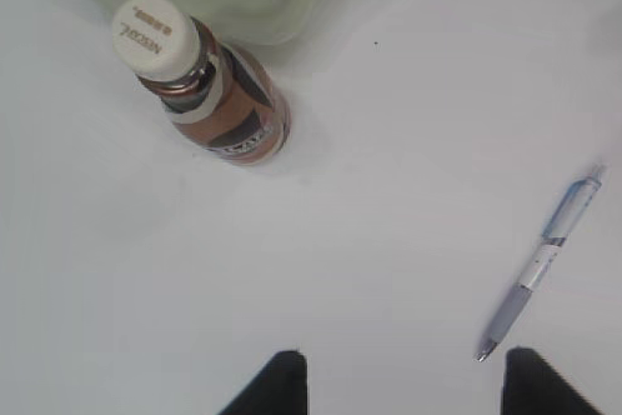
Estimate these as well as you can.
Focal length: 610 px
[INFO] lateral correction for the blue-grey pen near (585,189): right
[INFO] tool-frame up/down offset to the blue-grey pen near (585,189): 4.4 centimeters down
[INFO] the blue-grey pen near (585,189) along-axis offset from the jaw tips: 28.1 centimeters
